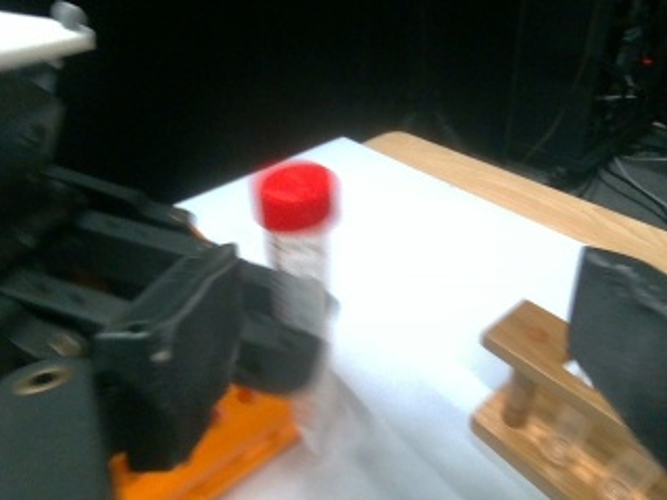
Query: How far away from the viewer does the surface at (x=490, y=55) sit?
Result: roughly 1.416 metres
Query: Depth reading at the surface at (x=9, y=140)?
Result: roughly 0.147 metres
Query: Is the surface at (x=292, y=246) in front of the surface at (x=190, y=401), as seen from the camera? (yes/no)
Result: no
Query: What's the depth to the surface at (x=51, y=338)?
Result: roughly 0.118 metres
